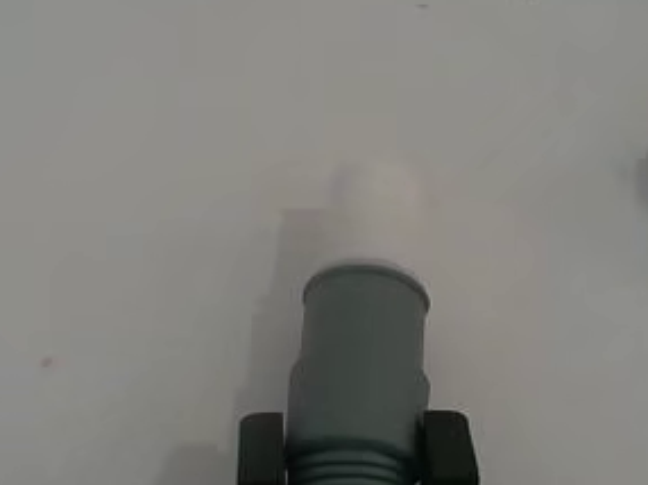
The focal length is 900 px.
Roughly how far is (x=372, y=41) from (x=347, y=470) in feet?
0.317

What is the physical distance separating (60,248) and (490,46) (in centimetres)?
10.2

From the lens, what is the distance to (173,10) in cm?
19.2

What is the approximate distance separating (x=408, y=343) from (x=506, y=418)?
0.020 meters

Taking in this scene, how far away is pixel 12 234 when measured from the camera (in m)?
0.154

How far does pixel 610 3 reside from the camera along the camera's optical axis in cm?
21.3

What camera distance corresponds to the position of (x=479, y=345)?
5.90 inches

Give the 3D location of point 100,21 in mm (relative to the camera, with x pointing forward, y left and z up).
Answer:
(188, 46, 45)

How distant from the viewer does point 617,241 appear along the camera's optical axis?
6.61 inches

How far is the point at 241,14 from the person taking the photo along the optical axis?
0.193m

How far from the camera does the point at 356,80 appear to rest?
0.607 feet

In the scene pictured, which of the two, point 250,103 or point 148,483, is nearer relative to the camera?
point 148,483

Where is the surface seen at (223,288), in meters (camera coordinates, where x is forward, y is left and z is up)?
(0.151, 0.017, -0.008)

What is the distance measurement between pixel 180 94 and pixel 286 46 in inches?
1.03

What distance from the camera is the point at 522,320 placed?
0.154 m

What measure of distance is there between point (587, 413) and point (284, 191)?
66 millimetres

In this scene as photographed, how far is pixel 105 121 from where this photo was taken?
6.73 inches

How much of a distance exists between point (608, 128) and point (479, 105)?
27 mm

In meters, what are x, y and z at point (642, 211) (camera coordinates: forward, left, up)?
(0.174, -0.062, 0.006)
